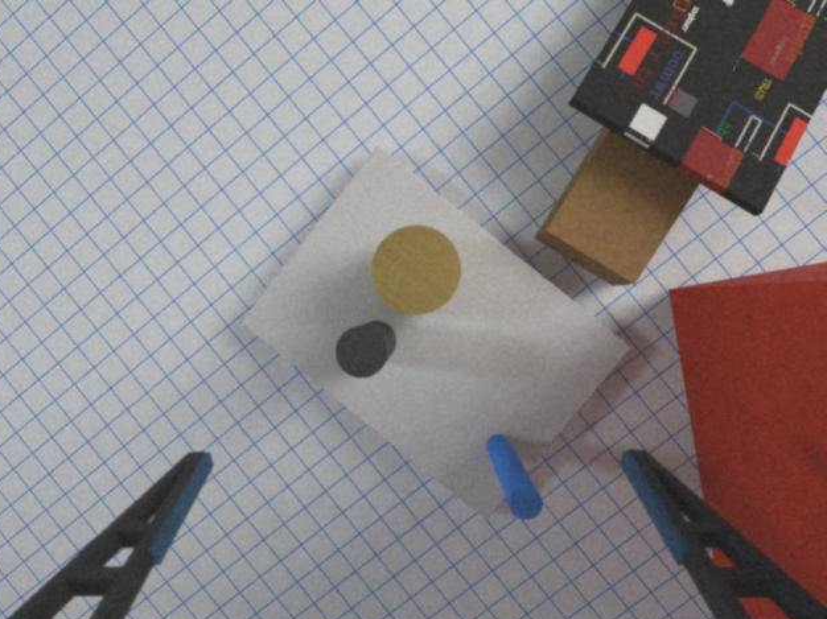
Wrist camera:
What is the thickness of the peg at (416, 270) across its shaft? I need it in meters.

0.033

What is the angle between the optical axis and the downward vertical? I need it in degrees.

2

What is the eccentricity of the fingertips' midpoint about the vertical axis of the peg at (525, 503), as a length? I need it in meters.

0.042

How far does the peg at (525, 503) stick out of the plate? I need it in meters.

0.058

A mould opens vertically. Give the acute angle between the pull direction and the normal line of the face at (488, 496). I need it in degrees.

0

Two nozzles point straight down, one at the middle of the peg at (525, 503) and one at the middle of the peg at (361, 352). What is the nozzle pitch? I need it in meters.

0.070

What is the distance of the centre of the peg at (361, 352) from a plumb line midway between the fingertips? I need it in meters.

0.028

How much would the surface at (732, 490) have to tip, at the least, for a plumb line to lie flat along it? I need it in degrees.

0

